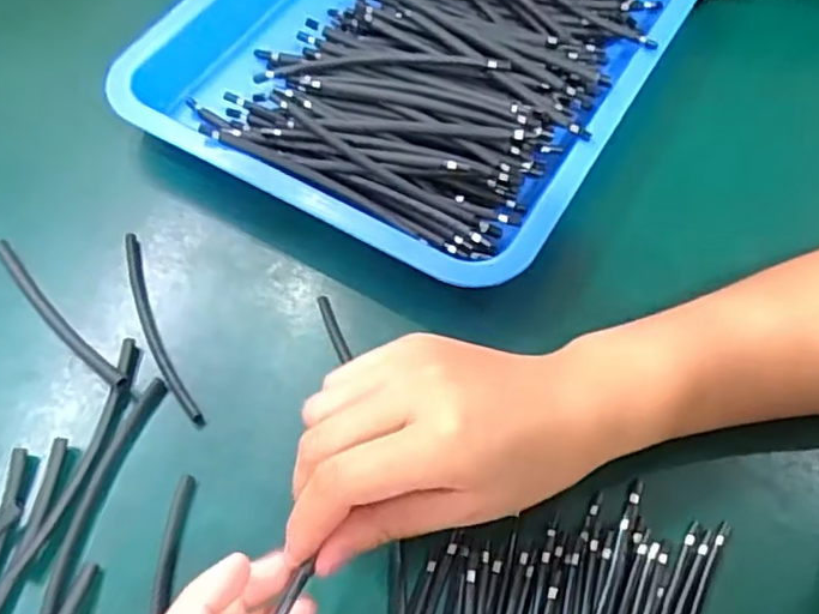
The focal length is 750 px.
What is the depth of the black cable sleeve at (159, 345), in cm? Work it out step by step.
Opposite edges: (125, 235), (194, 426)
Physical size: about 10.2 cm
Size in pixels = sqrt((194 - 125)^2 + (426 - 235)^2) = 203 px
Depth = focal length * physical size / size in pixels = 750 * 10.2 / 203 = 37.7 cm
